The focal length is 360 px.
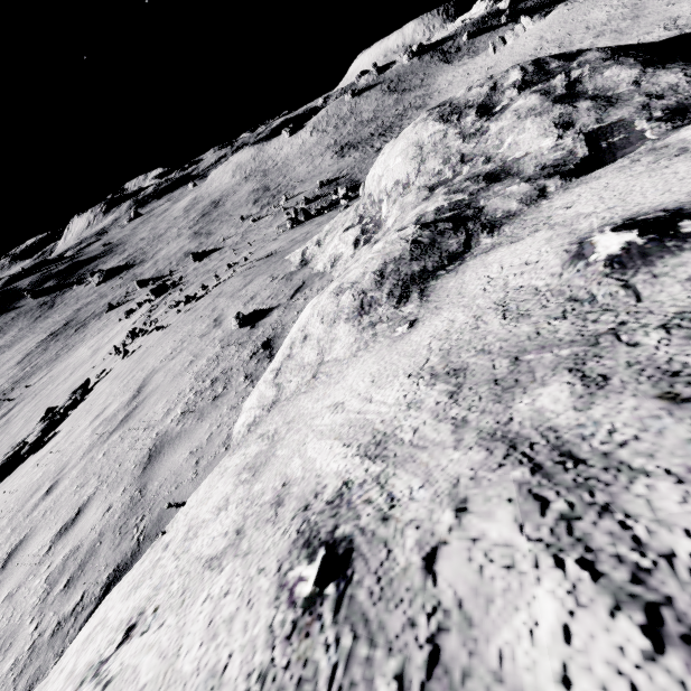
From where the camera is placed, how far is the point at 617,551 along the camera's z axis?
914 millimetres

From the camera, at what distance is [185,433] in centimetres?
444

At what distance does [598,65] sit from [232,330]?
24.2ft

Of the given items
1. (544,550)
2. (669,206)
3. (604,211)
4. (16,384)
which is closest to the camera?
(544,550)

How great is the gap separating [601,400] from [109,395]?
1045 cm

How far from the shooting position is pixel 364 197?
8.28m

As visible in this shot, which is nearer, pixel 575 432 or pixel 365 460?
pixel 575 432

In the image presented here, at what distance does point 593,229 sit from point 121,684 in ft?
11.8

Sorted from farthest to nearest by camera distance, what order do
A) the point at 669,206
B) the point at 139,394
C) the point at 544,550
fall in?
the point at 139,394
the point at 669,206
the point at 544,550

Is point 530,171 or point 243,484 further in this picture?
point 530,171

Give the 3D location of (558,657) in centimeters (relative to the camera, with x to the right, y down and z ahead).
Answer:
(48, 71, 80)

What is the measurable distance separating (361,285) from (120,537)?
3.46 m

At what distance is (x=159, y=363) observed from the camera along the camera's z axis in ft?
27.8

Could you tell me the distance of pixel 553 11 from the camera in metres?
59.8

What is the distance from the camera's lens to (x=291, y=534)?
1.61 m

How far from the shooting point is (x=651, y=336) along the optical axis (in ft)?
4.99

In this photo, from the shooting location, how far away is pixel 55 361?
3962 cm

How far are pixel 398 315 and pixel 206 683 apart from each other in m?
2.74

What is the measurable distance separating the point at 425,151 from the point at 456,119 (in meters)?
0.70

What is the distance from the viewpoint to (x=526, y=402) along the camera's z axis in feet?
5.08

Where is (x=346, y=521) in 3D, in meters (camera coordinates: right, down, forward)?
(0.00, 0.74, 1.49)

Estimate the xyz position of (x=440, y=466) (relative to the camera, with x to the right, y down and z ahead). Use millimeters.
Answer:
(394, 502, 1474)

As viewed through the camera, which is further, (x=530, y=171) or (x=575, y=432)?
(x=530, y=171)
